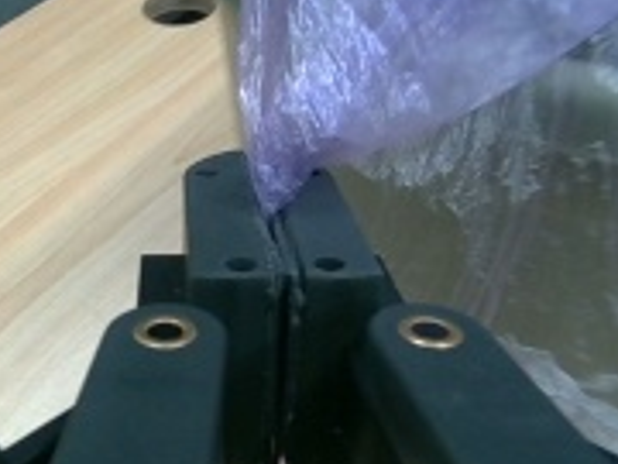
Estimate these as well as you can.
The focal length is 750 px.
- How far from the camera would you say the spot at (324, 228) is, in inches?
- 3.6 in
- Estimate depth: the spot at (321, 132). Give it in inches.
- 3.9 in
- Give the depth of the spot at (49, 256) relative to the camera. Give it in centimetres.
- 33.2 cm
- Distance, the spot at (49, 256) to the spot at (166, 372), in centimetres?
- 28.6 cm
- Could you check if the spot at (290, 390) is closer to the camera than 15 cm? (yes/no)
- yes
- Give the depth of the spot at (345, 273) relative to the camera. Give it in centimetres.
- 8.3 cm
